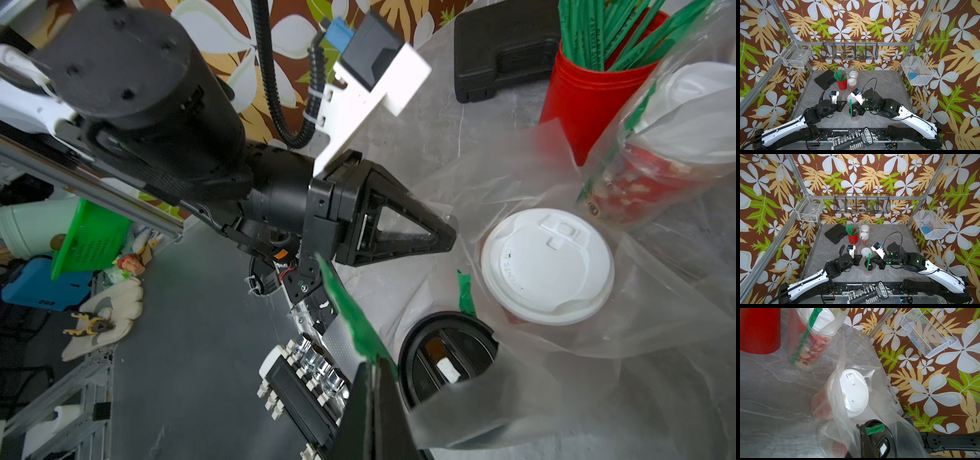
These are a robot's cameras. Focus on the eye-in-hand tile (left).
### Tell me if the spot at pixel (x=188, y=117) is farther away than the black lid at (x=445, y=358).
no

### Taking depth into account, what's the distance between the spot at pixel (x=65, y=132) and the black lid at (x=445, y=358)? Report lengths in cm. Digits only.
33.1

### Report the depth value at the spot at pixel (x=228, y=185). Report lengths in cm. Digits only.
16.3

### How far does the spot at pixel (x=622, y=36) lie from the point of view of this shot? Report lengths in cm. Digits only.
31.2

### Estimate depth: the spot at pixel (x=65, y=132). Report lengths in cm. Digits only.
19.4

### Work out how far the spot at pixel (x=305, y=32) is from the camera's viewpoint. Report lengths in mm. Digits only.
551

